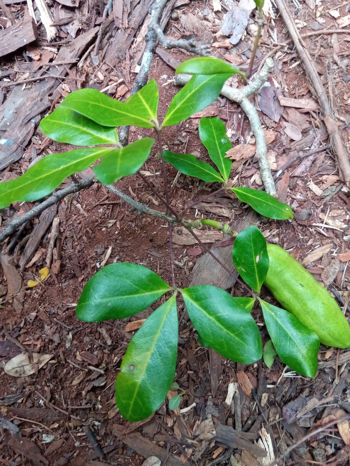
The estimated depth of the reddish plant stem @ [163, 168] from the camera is 0.227 m.
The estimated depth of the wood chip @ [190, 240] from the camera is 0.279 m.
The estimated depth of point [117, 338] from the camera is 0.259 m.
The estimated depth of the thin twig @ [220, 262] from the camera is 0.240 m.
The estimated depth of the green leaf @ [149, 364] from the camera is 0.195 m.
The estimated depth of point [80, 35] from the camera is 0.336 m.
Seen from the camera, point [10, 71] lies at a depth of 0.333 m.
